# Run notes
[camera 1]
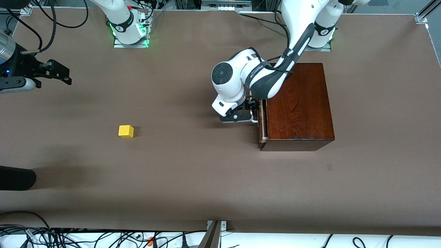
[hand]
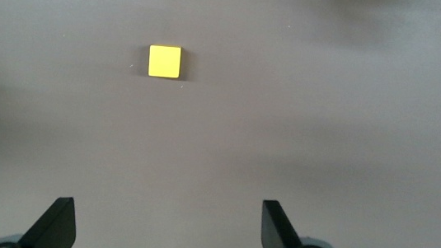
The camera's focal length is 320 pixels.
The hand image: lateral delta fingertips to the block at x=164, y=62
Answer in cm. left: 3.1 centimetres
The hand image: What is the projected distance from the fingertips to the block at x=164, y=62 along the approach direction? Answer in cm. approx. 36.6 centimetres
